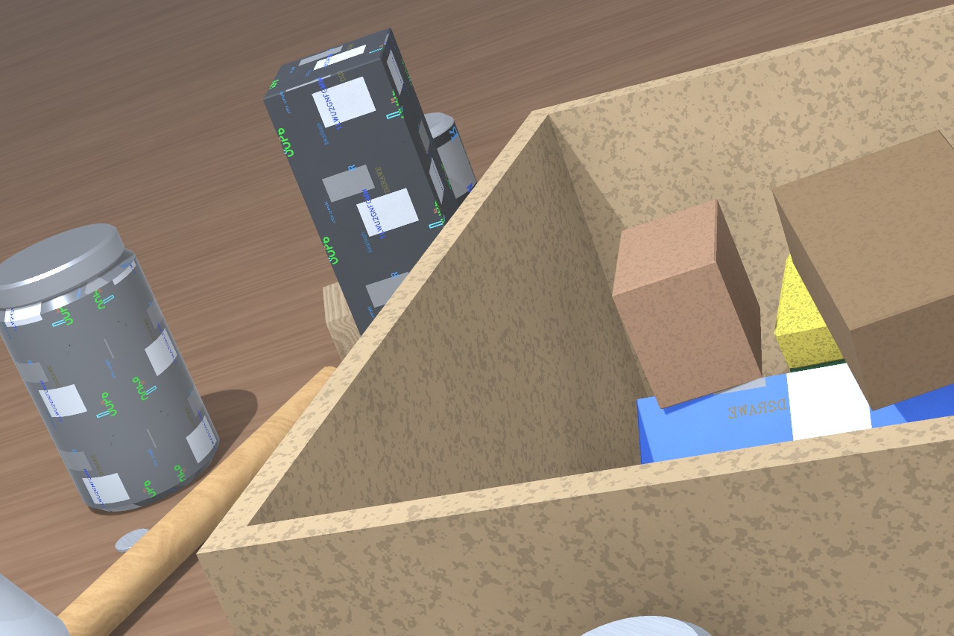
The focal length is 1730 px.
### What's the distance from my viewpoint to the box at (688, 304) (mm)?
735 mm

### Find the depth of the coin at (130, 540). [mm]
968 mm

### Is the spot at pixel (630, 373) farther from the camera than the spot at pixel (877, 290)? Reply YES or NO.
YES

